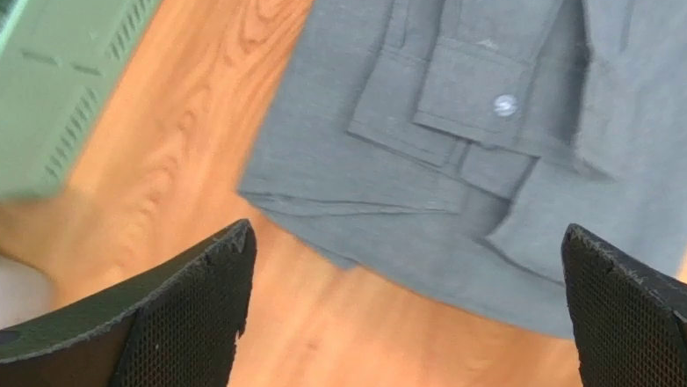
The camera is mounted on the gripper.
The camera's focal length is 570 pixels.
The buttoned cuff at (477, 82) lands on which side, right or left, if the image is flipped top-to-bottom? right
If this photo were cut into a left photo and a right photo, which one, left or right, would the buttoned cuff mostly be missing from? left
